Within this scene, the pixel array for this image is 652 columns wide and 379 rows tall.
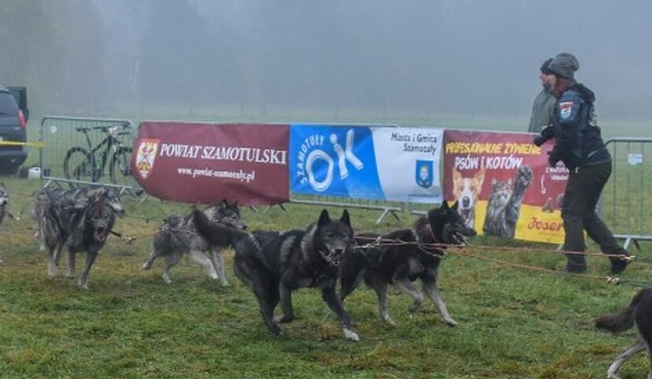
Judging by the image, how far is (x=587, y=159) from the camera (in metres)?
9.18

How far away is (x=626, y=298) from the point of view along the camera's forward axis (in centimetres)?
844

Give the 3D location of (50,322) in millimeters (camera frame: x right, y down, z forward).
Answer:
(-2066, 997, 7335)

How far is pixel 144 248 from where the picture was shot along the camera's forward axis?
1145cm

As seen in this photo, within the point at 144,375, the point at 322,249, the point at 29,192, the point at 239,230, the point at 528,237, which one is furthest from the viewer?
the point at 29,192

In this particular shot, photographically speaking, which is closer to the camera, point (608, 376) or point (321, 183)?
point (608, 376)

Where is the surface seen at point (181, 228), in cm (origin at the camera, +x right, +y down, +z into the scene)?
(-139, 38, 935)

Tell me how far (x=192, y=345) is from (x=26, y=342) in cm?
111

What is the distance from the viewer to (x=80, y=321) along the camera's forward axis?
24.3 feet

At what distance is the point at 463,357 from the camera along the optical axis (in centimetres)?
644

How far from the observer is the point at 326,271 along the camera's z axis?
7060 millimetres

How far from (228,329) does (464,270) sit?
11.3 feet

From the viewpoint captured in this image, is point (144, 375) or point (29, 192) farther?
point (29, 192)

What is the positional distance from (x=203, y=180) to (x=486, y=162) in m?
4.20

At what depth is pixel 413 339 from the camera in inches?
276

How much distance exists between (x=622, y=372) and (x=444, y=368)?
111 centimetres

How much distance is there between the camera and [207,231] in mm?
8028

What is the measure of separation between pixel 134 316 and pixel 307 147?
219 inches

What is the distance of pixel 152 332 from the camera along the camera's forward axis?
23.2 feet

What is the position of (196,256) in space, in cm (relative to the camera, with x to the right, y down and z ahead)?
(-123, 64, 926)

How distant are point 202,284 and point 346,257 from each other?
7.95 ft

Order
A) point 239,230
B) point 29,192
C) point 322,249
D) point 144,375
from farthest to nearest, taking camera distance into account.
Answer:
point 29,192, point 239,230, point 322,249, point 144,375
